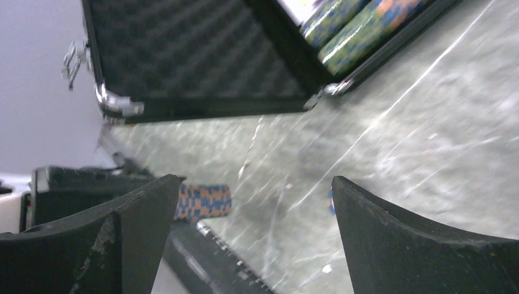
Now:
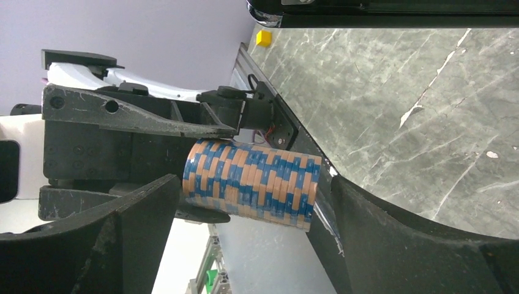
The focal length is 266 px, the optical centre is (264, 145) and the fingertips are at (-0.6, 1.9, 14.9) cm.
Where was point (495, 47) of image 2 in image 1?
[276, 122]
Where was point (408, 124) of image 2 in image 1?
[243, 175]
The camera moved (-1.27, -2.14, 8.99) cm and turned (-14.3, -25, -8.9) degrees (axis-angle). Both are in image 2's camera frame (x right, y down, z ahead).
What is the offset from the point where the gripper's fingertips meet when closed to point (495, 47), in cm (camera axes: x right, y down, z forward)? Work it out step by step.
Match in image 1: (276, 122)
Lens distortion: small
With the camera's turn undone = (276, 122) rotated by (14.3, 25, 8.9) degrees = (418, 56)
Shift in x = 418 - 495 = -77 px
Pixels from centre = 418 - 264 = 154 px
Depth = (focal length * move right - pixels from centre * move ahead) / shift = (266 * (-1.27) - 154 * 8.99) / (-77) = (-337.82 - 1384.46) / (-77) = -1722.28 / (-77) = 22.4 cm
Right of the camera ≈ 19.7 cm
Down from the camera ≈ -8.3 cm
Offset = (right, down, depth) - fingertips = (19.7, -8.3, 22.4) - (-0.6, 1.9, 14.9) = (20.3, -10.2, 7.5) cm
If I closed now, would that point be between the fingertips? no
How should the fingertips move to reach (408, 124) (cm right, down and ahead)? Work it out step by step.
Match in image 1: (243, 175)
Lens distortion: small
With the camera's turn undone = (243, 175) rotated by (14.3, 25, 8.9) degrees = (364, 113)
Shift in x = 364 - 408 = -44 px
Pixels from centre = 364 - 264 = 100 px
Depth = (focal length * move right - pixels from centre * move ahead) / shift = (266 * (-1.27) - 100 * 8.99) / (-44) = (-337.82 - 899) / (-44) = -1236.82 / (-44) = 28.1 cm
Right of the camera ≈ 15.3 cm
Down from the camera ≈ -2.3 cm
Offset = (right, down, depth) - fingertips = (15.3, -2.3, 28.1) - (-0.6, 1.9, 14.9) = (15.9, -4.2, 13.2) cm
If I closed now, would that point be between the fingertips? no
